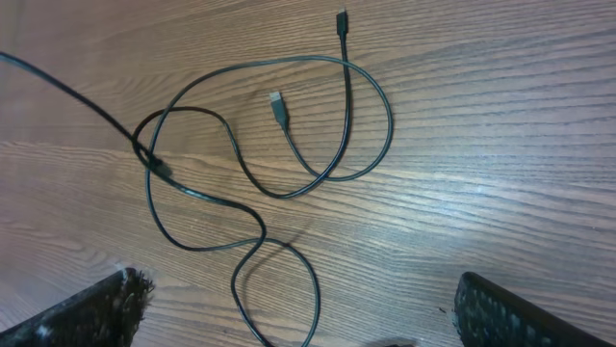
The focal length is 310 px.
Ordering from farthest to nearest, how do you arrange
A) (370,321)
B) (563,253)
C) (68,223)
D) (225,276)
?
(68,223)
(225,276)
(370,321)
(563,253)

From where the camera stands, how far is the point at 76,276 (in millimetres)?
506

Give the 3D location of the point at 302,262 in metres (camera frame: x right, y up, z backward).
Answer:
(-0.003, -0.093, -0.322)

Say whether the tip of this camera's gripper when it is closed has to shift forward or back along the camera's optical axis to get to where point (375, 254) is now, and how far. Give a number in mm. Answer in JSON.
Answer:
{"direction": "forward", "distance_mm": 195}

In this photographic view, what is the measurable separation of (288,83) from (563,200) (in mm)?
280

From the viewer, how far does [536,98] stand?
9.77 inches

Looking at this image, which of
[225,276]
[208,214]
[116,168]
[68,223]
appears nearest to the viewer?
[225,276]

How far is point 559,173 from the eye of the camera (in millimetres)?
235

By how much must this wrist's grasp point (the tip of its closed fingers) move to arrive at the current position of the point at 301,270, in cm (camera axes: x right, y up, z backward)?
(-0.4, -6.6, -22.7)

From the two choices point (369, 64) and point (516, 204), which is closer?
point (516, 204)

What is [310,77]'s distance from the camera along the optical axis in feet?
1.150

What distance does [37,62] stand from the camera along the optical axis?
0.693 m

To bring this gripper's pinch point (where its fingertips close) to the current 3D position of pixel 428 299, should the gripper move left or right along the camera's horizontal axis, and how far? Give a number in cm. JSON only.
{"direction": "right", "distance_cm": 10.5}

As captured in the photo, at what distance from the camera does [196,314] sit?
378 millimetres

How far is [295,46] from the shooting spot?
367mm

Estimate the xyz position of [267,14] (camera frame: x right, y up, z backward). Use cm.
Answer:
(-4.9, 19.8, -39.4)

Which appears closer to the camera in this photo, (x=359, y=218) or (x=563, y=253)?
(x=563, y=253)

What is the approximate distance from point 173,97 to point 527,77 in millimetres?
427

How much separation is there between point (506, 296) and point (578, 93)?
243 mm

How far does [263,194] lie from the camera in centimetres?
35.8

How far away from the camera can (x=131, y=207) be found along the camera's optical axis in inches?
18.29

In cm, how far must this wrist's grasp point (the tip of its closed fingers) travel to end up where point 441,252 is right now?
20.8

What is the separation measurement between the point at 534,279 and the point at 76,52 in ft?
2.621

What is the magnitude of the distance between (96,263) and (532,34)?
620 millimetres

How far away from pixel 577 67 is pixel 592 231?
0.407 feet

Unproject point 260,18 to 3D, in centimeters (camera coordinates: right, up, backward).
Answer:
(-5.8, 19.6, -39.9)
